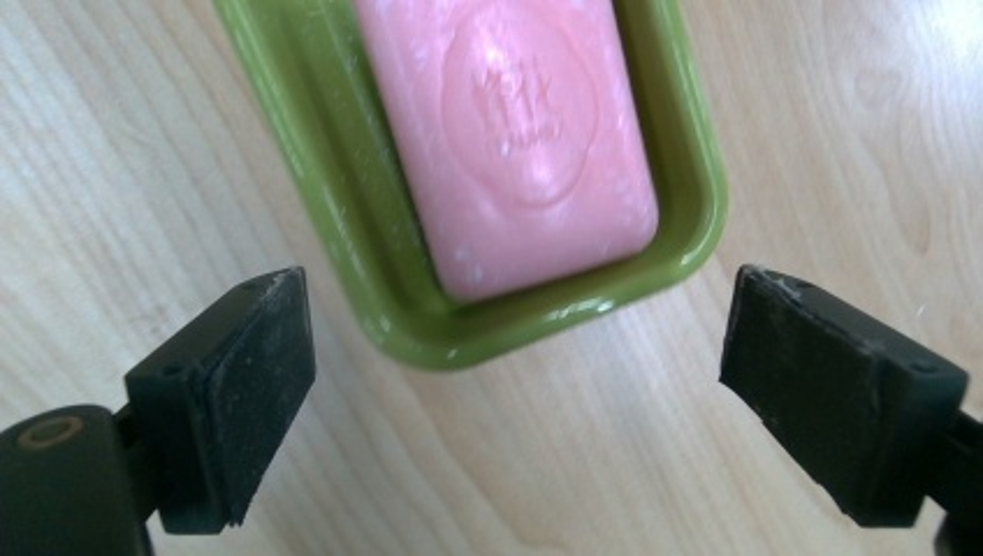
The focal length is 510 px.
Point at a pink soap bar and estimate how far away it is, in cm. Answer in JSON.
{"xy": [499, 70], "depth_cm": 10.0}
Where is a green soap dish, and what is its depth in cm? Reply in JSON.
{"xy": [295, 35], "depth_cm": 10.8}
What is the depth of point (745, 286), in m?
0.088
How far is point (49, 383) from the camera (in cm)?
14.2
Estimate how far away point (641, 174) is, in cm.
10.8
